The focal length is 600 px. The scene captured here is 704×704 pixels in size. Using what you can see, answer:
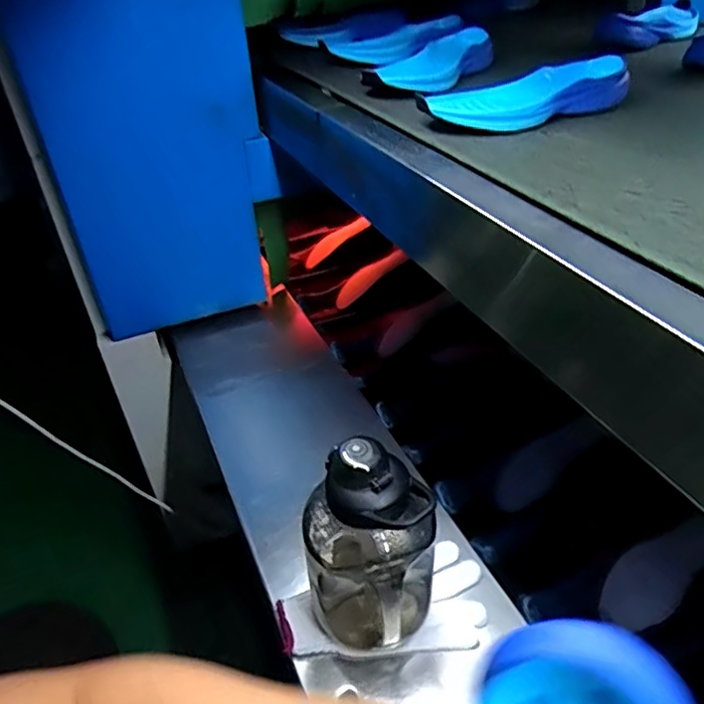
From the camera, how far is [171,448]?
49.10 inches

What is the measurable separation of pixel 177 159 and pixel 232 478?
441 mm

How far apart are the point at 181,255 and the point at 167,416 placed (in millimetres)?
409

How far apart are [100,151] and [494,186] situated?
1.317ft

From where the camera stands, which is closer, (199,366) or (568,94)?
(568,94)

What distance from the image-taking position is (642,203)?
1.587ft

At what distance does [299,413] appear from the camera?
961 mm

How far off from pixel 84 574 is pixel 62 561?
6.4 cm

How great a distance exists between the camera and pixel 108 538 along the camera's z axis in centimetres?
144.6

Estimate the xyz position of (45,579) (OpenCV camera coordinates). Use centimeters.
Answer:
(-73.0, 54.1, 144.0)

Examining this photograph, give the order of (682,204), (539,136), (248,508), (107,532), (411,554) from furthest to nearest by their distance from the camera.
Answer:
(107,532) → (248,508) → (539,136) → (411,554) → (682,204)

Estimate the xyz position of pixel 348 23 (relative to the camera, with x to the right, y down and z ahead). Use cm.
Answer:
(-0.6, -55.9, 102.9)

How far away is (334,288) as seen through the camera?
1320mm

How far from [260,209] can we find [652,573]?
2.653 feet

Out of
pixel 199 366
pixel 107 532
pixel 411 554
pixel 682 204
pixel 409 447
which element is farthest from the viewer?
pixel 107 532

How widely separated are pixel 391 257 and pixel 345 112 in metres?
0.550

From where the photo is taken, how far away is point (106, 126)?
578mm

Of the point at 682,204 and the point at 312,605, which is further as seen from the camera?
the point at 312,605

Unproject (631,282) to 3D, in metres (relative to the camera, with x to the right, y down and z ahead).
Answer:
(0.173, -0.043, 0.374)

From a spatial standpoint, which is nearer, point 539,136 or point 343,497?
point 343,497

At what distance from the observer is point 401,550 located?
1.809ft

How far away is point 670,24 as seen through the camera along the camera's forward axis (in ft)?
3.207

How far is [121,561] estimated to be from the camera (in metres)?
1.476
